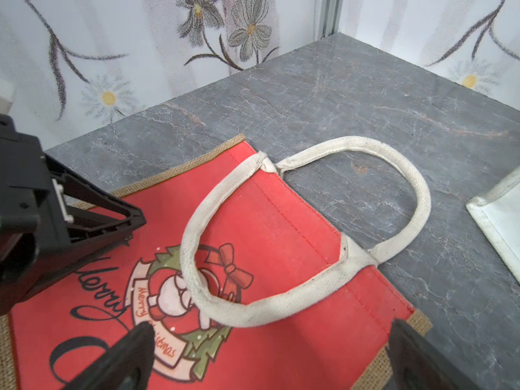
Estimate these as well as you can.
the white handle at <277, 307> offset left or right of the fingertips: right by 0.7 cm
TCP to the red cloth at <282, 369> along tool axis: 4.1 cm
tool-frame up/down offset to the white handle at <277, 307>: down by 6.5 cm
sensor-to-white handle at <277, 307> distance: 18.8 cm
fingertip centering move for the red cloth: right by 0.9 cm and down by 9.1 cm
